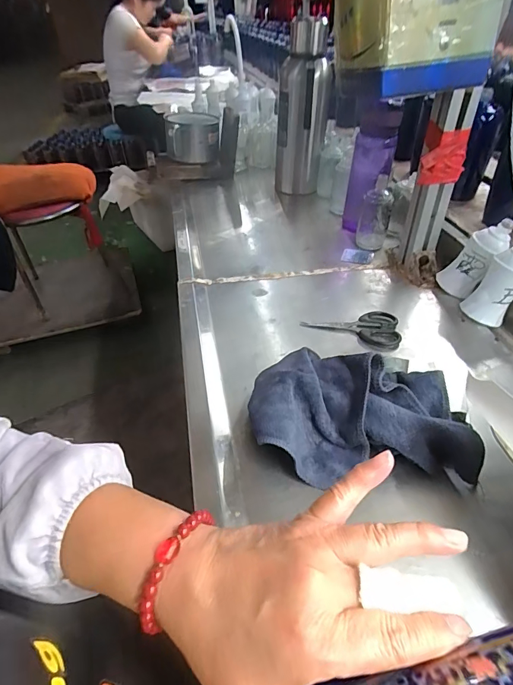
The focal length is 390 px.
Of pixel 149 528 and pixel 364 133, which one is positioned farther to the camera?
pixel 364 133

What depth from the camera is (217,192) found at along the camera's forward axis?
98.1cm

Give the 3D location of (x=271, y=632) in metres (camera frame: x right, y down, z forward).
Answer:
(0.007, 0.128, 0.173)

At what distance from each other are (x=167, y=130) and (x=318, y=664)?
1.042 m

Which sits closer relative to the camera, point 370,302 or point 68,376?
point 370,302

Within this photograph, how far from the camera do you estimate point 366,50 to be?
17.72 inches

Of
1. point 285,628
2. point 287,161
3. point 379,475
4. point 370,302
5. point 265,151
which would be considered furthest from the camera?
point 265,151

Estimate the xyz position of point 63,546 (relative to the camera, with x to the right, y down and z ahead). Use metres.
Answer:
(-0.116, 0.122, 0.234)

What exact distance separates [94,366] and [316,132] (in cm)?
124.9

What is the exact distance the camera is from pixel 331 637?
16.9 cm

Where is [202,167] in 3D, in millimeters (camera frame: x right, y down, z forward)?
(-137, -445, 998)

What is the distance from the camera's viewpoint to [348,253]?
71.3 centimetres

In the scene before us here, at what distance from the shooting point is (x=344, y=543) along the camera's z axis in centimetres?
20.6

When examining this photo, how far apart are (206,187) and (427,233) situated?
595mm

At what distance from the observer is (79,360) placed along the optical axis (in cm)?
162.6

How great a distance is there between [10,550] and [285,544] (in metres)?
0.159

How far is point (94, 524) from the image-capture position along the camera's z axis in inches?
9.20

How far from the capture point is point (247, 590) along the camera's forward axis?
191 millimetres

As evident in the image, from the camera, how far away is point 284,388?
40.1 cm

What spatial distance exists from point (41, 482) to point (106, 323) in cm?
145.0

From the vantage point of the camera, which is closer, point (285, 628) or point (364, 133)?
point (285, 628)

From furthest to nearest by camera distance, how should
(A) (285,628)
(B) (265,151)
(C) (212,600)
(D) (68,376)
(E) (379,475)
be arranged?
(D) (68,376), (B) (265,151), (E) (379,475), (C) (212,600), (A) (285,628)

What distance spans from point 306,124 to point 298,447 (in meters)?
0.711
